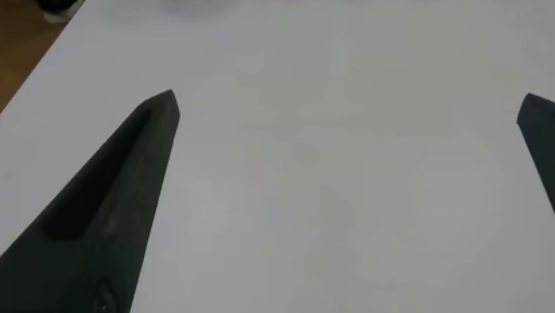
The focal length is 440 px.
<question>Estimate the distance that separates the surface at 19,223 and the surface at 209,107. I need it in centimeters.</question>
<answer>14.5</answer>
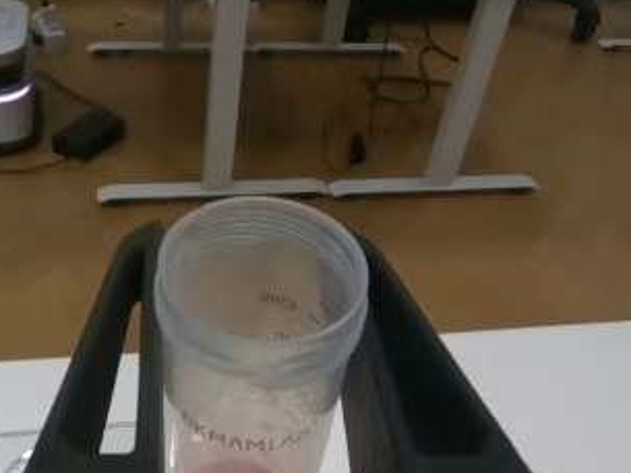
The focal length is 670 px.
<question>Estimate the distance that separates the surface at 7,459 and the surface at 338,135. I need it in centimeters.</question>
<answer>187.9</answer>
